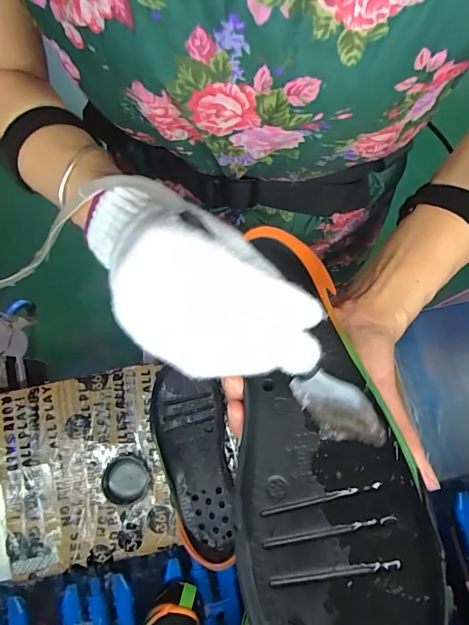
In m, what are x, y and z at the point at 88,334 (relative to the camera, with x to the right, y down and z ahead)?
(-0.493, 0.073, 1.390)

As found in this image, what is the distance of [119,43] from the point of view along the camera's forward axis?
0.200 meters

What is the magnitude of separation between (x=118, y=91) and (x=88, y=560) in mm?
553

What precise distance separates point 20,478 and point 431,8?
0.638 meters

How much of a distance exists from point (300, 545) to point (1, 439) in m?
0.508

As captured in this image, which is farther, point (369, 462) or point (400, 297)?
point (400, 297)

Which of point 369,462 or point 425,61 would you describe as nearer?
point 425,61

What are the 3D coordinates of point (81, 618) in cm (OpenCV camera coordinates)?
(-20.5, 41.0, 55.2)

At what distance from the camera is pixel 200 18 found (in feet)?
0.596

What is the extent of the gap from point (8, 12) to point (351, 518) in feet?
1.284

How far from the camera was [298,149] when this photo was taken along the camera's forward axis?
0.259m

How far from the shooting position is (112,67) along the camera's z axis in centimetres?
21.6

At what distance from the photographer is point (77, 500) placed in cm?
55.1

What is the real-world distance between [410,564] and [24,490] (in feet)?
1.711

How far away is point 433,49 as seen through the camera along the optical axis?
0.615ft

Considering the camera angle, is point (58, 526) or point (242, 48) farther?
point (58, 526)

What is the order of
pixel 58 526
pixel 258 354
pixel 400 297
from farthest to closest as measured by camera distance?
pixel 58 526, pixel 400 297, pixel 258 354

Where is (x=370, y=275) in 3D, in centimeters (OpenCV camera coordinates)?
(10.6, -2.9, 32.1)

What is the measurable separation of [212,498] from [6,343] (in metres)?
0.434

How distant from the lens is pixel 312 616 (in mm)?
189

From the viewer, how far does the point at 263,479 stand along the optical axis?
0.752 ft

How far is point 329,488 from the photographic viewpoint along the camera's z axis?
0.229 meters

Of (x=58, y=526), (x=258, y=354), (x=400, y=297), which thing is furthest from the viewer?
(x=58, y=526)
